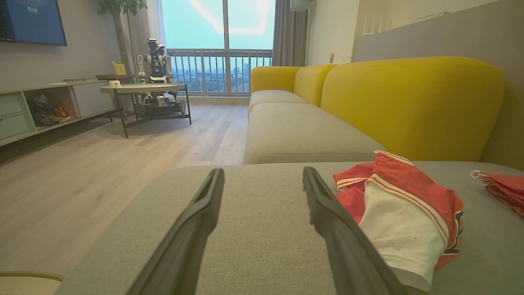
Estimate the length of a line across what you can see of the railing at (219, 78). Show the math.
Real size ≈ 86.6 cm
Edge pixels: (219, 49), (219, 95)
Size in the image = 95 - 49 = 46 px
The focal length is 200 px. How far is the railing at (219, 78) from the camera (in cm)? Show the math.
Depth = focal length · real size / size in the image = 200 · 86.6 / 46 = 376.5 cm
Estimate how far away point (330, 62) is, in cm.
234.9
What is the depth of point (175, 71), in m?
3.94
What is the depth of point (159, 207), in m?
0.38
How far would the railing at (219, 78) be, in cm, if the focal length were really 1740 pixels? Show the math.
Depth = focal length · real size / size in the image = 1740 · 86.6 / 46 = 3275.7 cm
